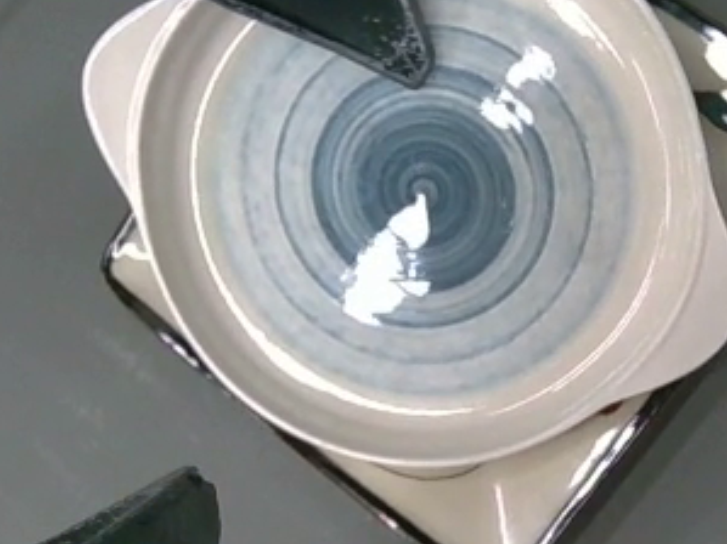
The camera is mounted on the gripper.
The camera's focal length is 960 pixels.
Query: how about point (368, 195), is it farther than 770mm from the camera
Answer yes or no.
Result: no
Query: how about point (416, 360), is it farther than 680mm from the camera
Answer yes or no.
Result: no
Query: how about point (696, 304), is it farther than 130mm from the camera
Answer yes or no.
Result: yes
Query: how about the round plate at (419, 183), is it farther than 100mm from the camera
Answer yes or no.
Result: yes
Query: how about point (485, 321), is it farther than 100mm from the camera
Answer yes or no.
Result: yes
